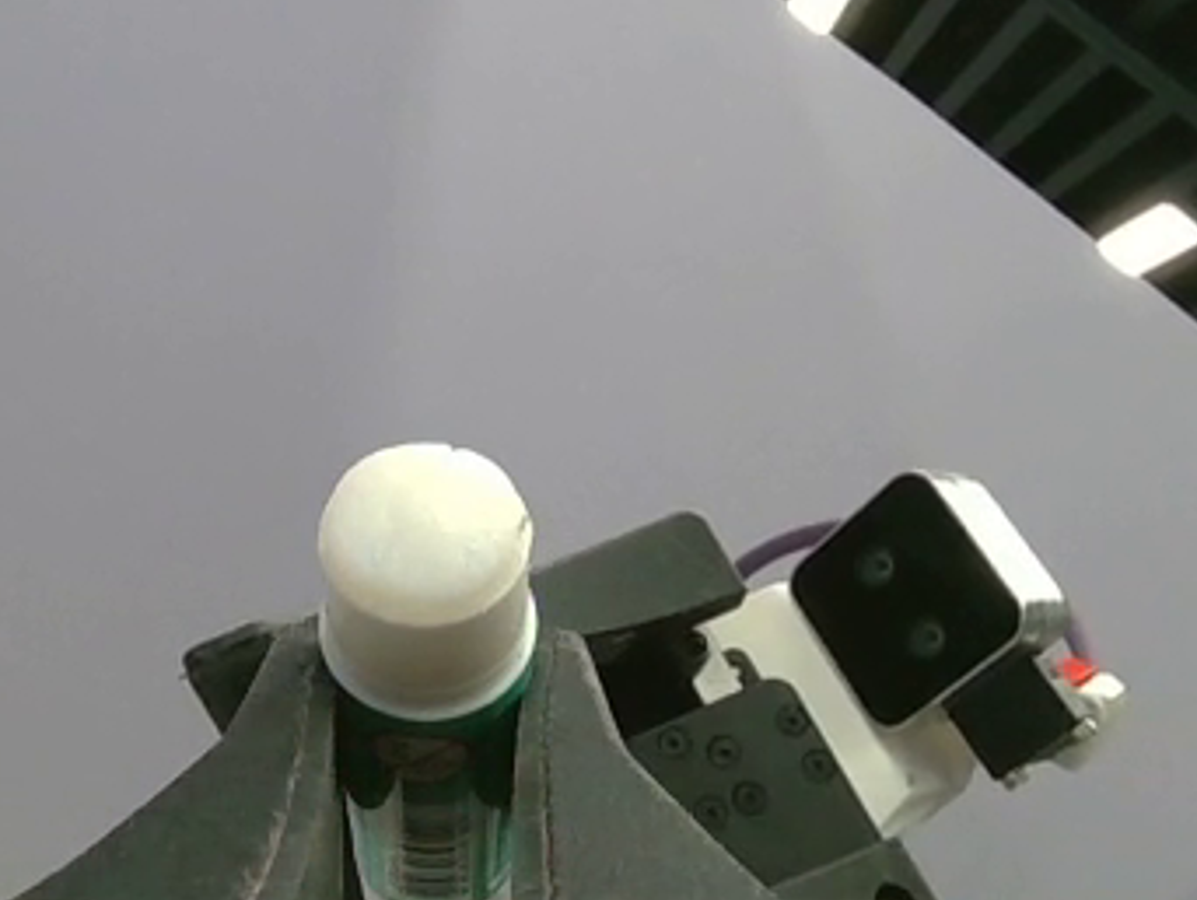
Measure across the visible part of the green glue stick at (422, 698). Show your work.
Real size: about 1.7 cm
Endpoints: (337, 698), (519, 698)
Size in pixels = 519 - 337 = 182 px
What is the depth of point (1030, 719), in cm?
26.3
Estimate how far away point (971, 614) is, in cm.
26.9
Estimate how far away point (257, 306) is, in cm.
83.8
